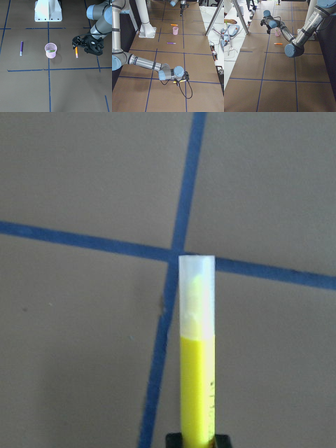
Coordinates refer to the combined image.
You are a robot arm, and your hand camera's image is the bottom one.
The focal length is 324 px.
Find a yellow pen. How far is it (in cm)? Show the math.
Position in the image: (197, 378)
Edges: (180, 351), (215, 351)
Span in the image = 215 - 180 = 35 px
Actual span: about 1.7 cm
Depth = focal length * actual span / span in the image = 324 * 1.7 / 35 = 15.7 cm
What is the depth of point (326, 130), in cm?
24.5
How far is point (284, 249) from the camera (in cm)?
24.3
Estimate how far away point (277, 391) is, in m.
0.24
